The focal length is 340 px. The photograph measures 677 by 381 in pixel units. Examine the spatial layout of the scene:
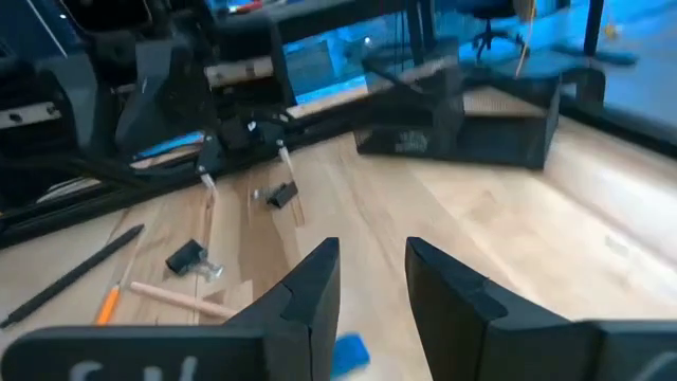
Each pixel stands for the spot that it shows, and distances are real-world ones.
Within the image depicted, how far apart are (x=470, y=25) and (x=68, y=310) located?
3.436 m

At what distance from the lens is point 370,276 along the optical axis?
0.259m

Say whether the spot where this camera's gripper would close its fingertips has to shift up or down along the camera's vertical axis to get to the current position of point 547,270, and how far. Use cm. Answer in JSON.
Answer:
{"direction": "down", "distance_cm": 3.5}

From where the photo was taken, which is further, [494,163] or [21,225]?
[21,225]

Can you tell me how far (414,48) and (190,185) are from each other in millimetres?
330

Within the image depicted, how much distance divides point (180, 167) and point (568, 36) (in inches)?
137.23

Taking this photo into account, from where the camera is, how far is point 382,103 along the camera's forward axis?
417mm

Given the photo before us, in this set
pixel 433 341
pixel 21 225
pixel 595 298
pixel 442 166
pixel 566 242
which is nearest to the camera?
pixel 433 341

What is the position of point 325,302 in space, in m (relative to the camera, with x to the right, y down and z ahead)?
(-0.004, 0.023, 0.072)

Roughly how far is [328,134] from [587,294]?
345 millimetres

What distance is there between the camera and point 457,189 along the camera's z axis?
319 mm

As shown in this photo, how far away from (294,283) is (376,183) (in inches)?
11.47

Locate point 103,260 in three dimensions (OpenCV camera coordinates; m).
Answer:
(-0.258, 0.075, 0.363)

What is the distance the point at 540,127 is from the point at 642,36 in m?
3.268

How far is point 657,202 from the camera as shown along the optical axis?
0.249 metres

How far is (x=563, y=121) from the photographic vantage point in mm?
370

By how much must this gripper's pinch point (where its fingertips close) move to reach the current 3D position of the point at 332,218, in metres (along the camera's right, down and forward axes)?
(-0.023, 0.008, 0.221)

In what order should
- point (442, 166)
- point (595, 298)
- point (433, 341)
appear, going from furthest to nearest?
point (442, 166) → point (595, 298) → point (433, 341)

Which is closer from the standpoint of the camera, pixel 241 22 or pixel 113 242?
pixel 241 22

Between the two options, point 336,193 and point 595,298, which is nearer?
point 595,298

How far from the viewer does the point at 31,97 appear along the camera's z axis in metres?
0.168

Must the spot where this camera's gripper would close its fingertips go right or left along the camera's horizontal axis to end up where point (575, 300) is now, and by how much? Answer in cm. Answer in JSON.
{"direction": "right", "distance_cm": 12.8}

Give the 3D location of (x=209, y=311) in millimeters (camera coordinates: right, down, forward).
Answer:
(-105, 94, 265)

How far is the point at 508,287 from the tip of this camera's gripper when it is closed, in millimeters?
155

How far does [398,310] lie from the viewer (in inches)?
9.02

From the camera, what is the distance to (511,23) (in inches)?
115.67

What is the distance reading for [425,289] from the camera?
0.278ft
